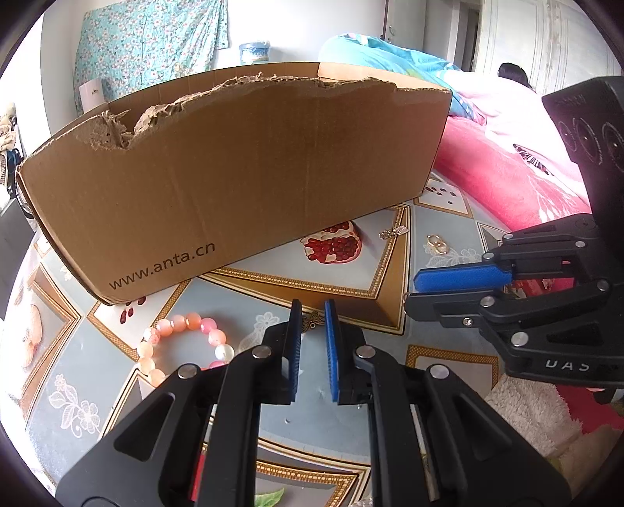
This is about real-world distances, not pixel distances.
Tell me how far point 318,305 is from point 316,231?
2.47 inches

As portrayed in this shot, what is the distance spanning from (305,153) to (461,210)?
183 millimetres

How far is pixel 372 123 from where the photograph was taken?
0.440ft

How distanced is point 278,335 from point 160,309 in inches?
3.56

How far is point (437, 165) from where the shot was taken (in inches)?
12.37

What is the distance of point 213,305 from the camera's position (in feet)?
0.438

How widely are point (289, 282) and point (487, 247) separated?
180 millimetres

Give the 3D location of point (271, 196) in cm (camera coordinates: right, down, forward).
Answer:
(-2.5, -3.0, 13.7)

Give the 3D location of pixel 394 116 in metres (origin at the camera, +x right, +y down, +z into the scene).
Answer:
(0.054, -0.089, 0.137)

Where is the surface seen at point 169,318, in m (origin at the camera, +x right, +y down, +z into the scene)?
(-0.089, 0.043, 0.123)

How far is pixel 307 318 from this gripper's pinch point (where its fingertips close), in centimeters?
0.6

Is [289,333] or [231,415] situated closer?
[231,415]

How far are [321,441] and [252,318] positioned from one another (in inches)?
3.03

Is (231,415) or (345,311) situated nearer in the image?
(231,415)

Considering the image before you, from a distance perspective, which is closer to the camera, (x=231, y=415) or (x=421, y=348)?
(x=231, y=415)

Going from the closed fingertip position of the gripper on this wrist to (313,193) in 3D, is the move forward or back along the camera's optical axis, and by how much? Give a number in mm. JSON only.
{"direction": "forward", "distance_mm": 21}

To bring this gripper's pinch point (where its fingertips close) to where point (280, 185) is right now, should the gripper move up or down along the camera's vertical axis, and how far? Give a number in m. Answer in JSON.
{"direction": "up", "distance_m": 0.071}

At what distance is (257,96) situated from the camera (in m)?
0.090

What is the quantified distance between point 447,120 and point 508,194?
27.0cm

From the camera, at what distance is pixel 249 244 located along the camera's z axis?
0.503 ft

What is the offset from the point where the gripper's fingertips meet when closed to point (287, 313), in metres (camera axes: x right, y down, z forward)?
(-0.015, 0.003, 0.003)

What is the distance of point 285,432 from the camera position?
0.086 m

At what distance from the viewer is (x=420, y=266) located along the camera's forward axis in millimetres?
163

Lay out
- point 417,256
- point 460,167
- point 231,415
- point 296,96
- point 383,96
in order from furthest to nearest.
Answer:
point 460,167 > point 417,256 > point 383,96 > point 296,96 > point 231,415

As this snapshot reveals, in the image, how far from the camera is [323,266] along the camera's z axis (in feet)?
0.522

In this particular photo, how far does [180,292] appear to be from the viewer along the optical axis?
13.7cm

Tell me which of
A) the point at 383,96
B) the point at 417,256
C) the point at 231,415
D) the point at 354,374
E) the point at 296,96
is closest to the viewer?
the point at 231,415
